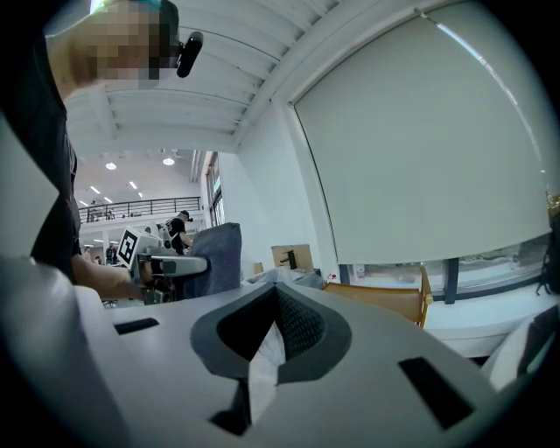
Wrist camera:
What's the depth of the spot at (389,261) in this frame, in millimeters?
777 millimeters.
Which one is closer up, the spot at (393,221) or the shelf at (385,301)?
The shelf at (385,301).
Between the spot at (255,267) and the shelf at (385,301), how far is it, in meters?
1.740 meters.
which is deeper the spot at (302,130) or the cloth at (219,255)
The spot at (302,130).
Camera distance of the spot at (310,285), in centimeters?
90.5 centimeters.
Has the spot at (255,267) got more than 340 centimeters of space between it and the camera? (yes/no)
No.
